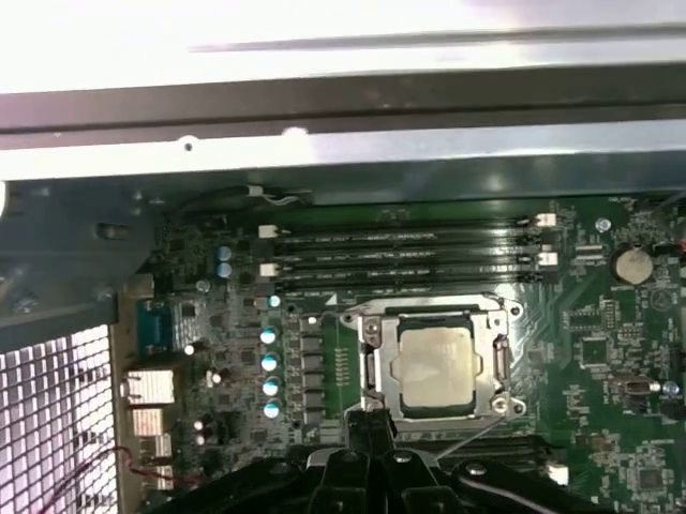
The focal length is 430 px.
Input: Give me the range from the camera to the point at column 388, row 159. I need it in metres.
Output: 0.091
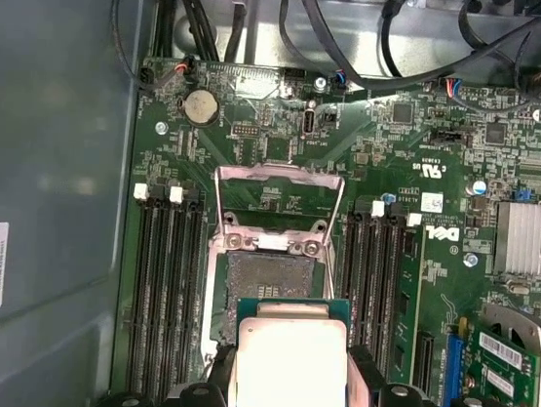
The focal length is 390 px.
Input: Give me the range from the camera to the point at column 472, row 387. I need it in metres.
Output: 0.209
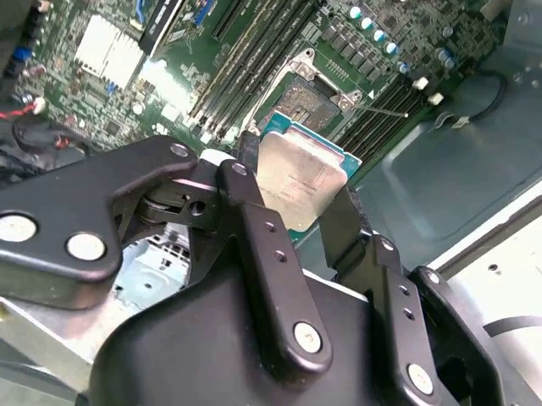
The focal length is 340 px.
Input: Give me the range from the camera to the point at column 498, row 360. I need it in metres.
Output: 0.087
